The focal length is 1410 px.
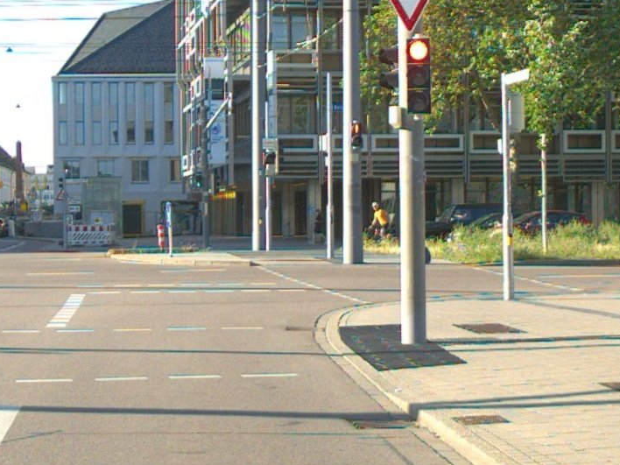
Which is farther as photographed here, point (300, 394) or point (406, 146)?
point (406, 146)

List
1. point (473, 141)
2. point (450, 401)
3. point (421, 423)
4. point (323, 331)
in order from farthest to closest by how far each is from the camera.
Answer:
point (473, 141)
point (323, 331)
point (450, 401)
point (421, 423)

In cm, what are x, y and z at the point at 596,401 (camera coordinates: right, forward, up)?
(211, 1058, -119)

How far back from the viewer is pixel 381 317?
64.1 ft

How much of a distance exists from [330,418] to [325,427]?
506mm

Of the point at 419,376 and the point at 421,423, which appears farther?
the point at 419,376

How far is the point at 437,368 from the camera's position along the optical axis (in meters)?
13.3

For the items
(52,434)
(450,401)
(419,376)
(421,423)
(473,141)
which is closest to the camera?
(52,434)

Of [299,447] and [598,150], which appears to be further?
[598,150]

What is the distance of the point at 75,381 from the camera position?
1237 centimetres

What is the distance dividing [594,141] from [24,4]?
43.0 metres

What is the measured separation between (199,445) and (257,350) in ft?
19.6

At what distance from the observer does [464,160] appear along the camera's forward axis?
7204cm

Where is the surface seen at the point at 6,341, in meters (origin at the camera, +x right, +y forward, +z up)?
(-3.46, 15.93, -1.18)

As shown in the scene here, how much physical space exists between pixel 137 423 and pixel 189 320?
873 centimetres

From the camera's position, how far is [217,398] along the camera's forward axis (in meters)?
11.3

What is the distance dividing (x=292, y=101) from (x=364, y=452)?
6300 centimetres

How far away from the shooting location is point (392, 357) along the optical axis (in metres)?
14.3

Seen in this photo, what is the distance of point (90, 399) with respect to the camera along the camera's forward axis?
1120 cm

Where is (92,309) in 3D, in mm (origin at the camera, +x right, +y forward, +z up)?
(-3302, 21262, -1114)

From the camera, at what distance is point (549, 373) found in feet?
41.5

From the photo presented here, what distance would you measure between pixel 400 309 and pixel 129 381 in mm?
9294

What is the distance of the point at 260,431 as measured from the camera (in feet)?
31.9
